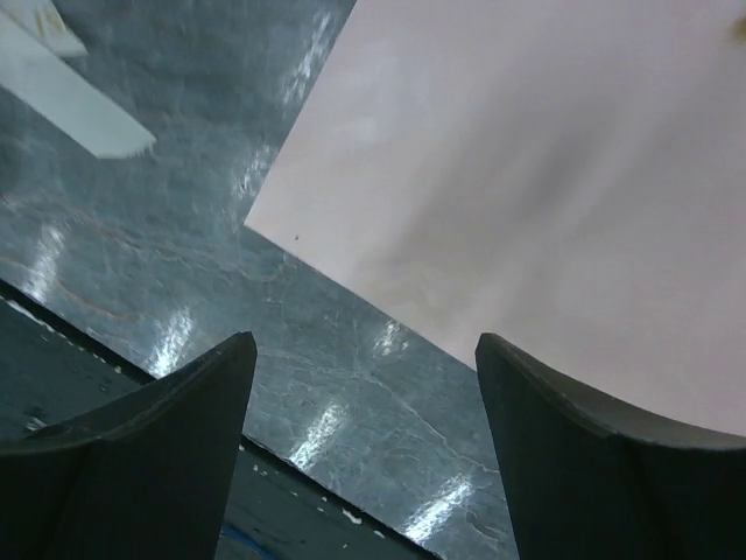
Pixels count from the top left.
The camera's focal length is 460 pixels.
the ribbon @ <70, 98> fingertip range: 6.5 inches
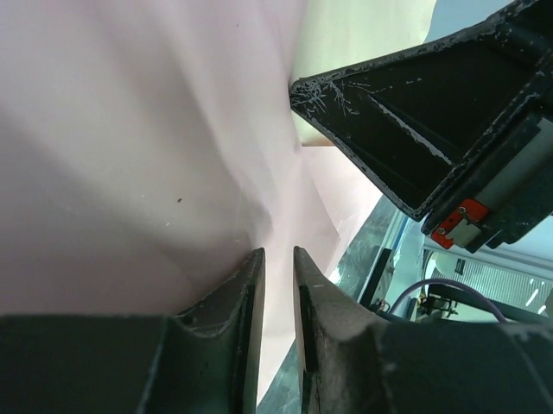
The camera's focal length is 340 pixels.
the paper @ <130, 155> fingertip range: 3.1 inches
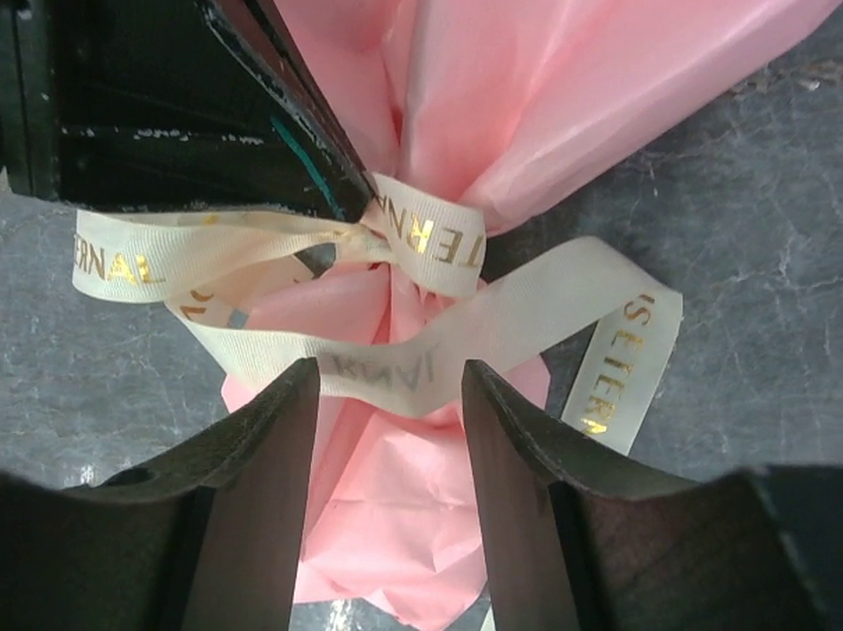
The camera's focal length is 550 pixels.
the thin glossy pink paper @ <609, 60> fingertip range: 3.8 inches
